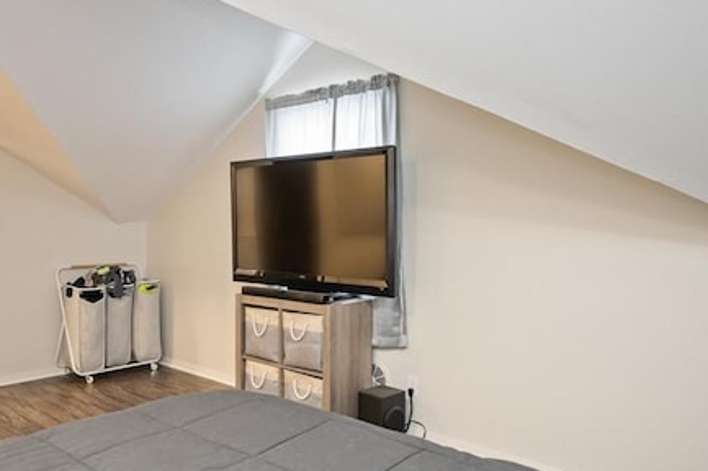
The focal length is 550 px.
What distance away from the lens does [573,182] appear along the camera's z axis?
271 centimetres

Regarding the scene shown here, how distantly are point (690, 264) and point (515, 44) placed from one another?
141 centimetres

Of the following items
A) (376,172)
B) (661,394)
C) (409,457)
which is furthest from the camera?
(376,172)

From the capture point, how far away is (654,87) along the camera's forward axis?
1604mm

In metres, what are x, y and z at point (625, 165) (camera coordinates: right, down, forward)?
(0.99, -0.26, 2.10)

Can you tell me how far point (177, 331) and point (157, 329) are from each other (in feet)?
0.58

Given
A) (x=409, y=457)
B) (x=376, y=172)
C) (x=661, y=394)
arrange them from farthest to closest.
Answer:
(x=376, y=172) → (x=661, y=394) → (x=409, y=457)

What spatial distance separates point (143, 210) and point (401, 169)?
8.84 feet

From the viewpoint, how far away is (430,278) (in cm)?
317

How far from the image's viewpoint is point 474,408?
3.02 metres

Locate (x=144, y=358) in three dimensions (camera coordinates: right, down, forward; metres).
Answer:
(-1.81, 1.07, 4.63)

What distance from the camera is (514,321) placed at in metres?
2.89

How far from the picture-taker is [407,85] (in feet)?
10.6

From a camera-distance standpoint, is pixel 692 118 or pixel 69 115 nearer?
pixel 692 118

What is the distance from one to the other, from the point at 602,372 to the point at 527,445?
1.82ft

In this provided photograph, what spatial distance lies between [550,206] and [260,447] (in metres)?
1.92

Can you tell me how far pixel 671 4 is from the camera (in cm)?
132

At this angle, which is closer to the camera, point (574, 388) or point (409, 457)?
point (409, 457)

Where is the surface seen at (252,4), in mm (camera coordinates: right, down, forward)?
(-382, -865, 2036)

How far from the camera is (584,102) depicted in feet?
5.92

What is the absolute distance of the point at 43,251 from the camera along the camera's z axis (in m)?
4.41

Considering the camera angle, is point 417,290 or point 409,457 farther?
point 417,290

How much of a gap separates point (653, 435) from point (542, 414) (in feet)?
1.58
